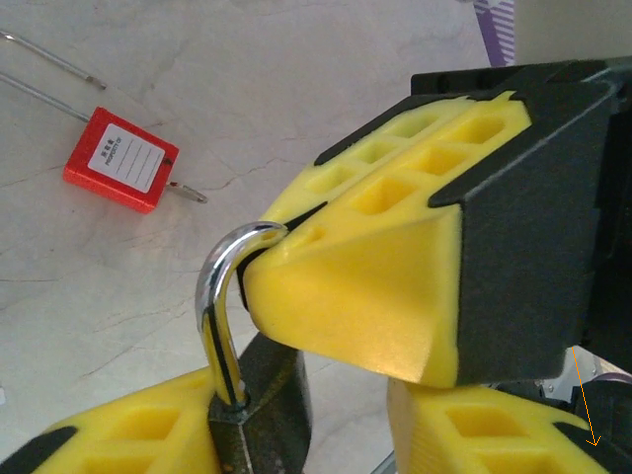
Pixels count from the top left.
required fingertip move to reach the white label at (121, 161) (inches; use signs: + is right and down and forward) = [-3.8, -0.8, 5.0]
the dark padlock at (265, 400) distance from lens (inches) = 2.8
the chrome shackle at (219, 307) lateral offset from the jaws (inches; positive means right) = -0.6
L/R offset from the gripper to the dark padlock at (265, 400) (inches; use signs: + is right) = -0.4
